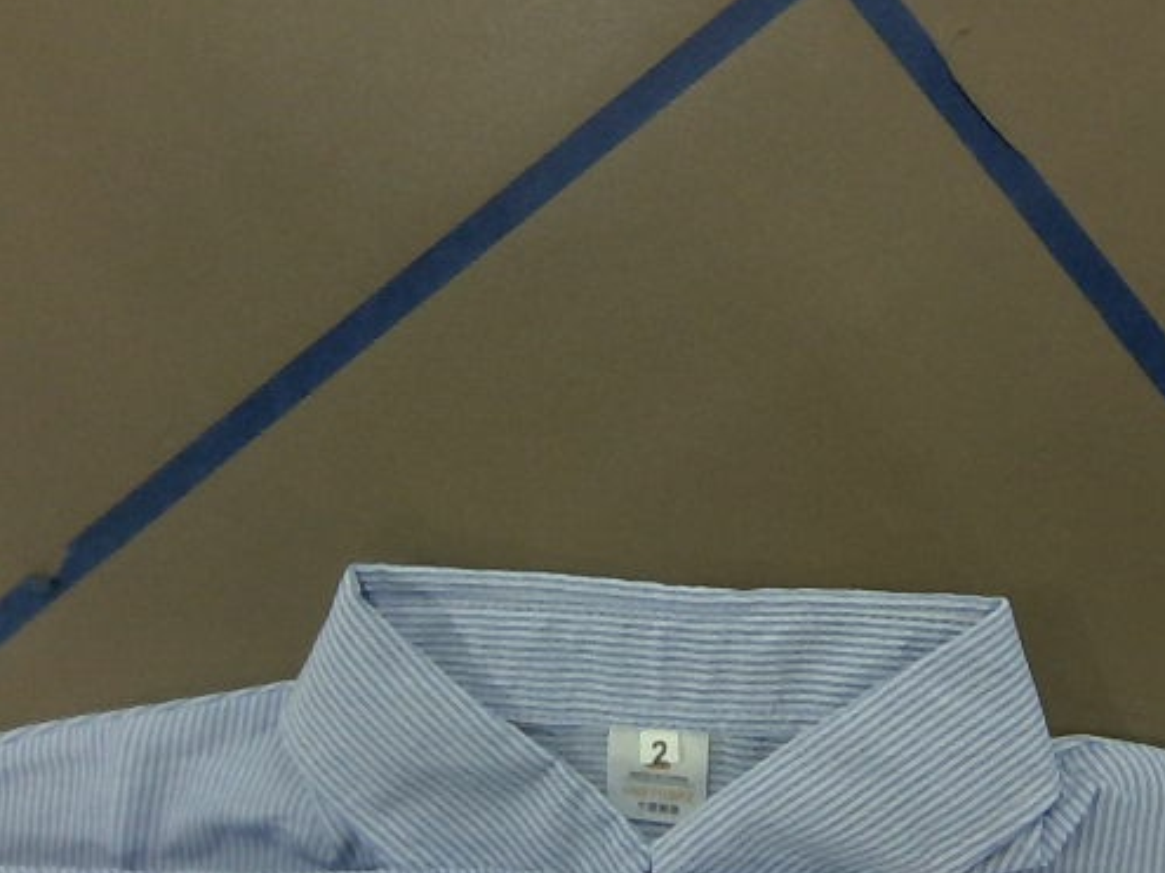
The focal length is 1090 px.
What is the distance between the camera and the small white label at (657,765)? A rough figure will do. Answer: 27 cm
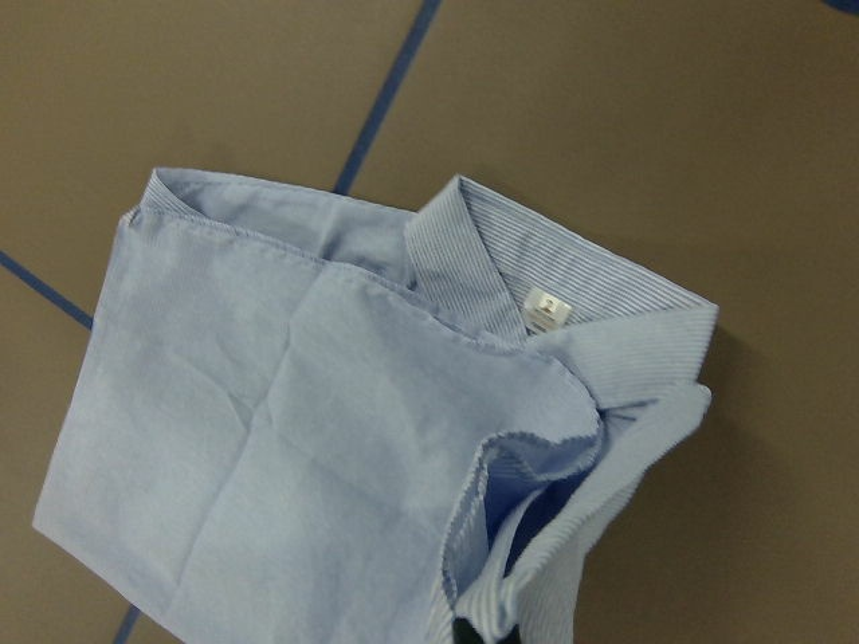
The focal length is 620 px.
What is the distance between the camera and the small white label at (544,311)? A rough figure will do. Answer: 35 cm
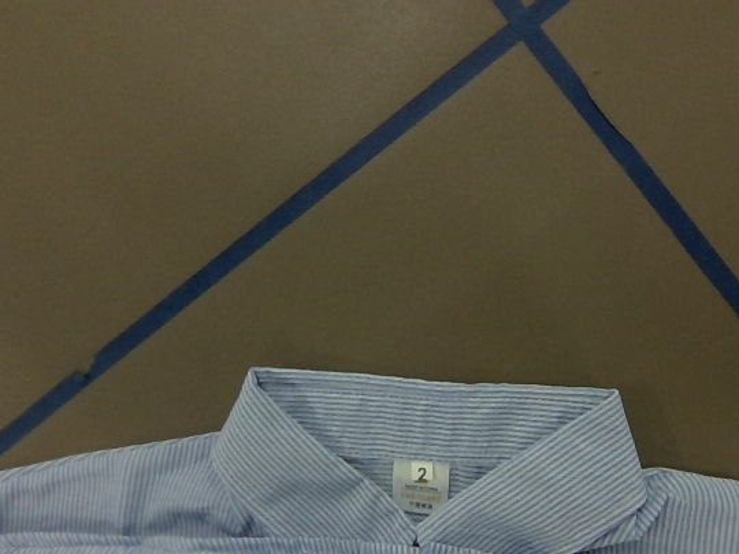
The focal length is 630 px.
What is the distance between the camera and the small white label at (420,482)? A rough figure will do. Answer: 28 cm
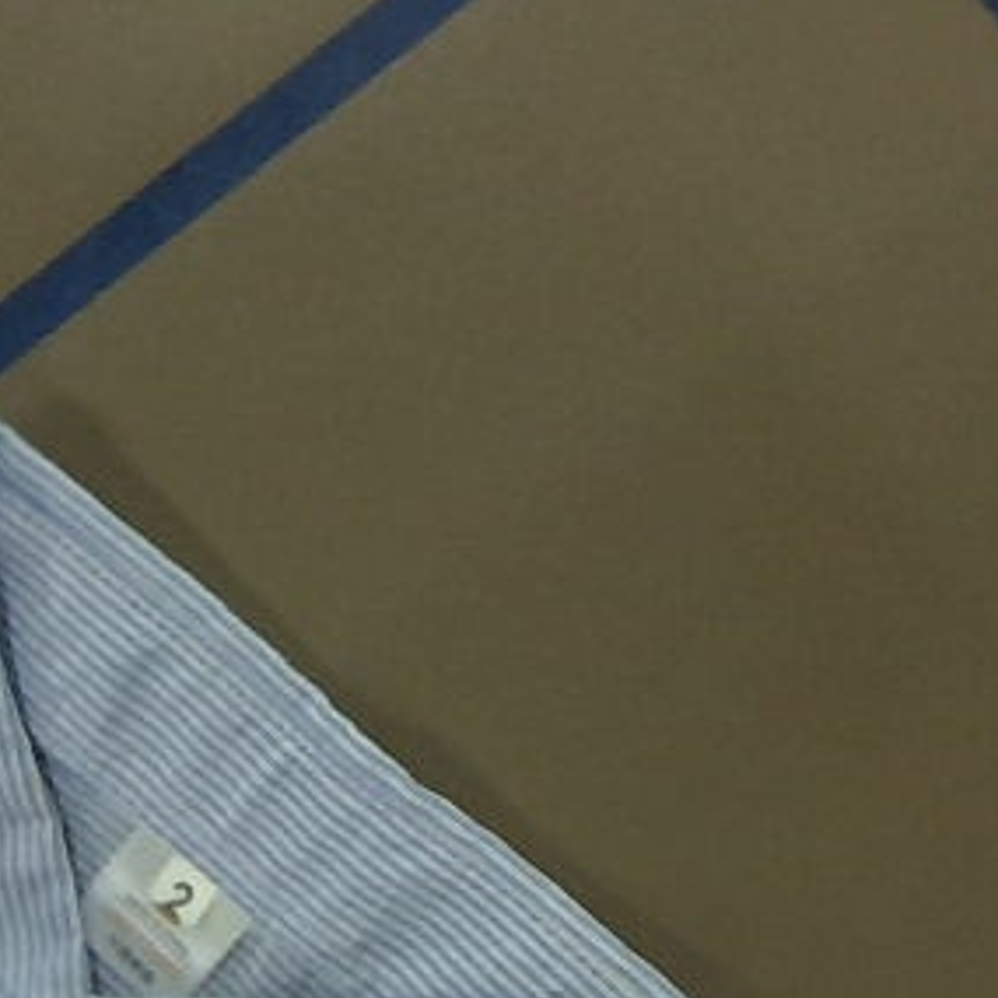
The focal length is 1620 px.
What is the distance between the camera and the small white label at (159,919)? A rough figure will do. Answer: 27 cm
